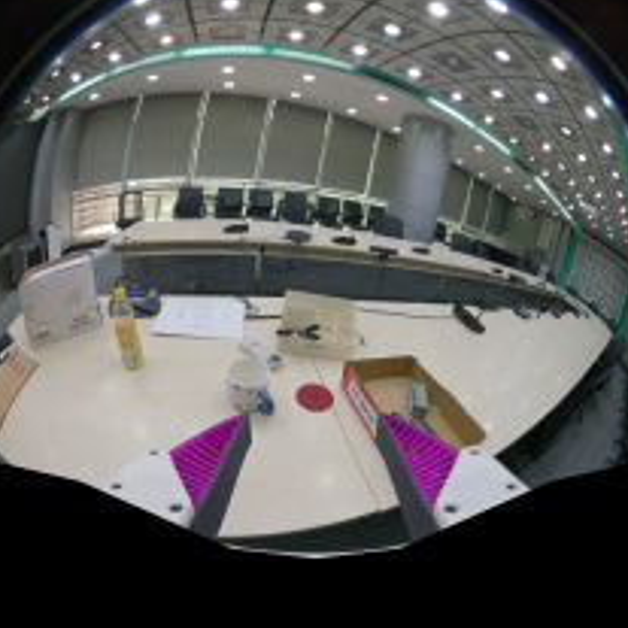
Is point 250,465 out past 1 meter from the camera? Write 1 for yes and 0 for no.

0

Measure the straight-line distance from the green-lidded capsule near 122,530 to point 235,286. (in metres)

not in the image

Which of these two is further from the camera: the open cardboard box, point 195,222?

point 195,222

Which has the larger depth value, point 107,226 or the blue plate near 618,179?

blue plate not found

